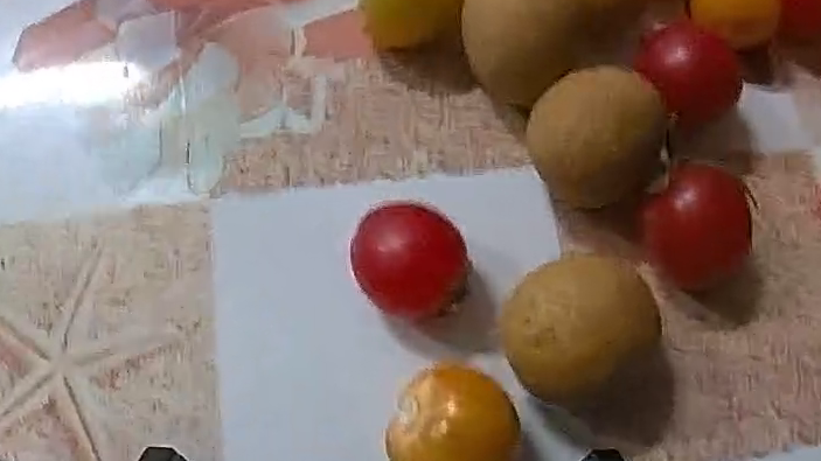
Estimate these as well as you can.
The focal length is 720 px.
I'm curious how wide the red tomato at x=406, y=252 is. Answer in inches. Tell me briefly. About 0.8 in, judging by the image.
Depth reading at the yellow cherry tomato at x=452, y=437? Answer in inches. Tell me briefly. 4.2 in, roughly.
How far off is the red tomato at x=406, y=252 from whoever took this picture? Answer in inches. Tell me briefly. The red tomato at x=406, y=252 sits about 4.7 in away.
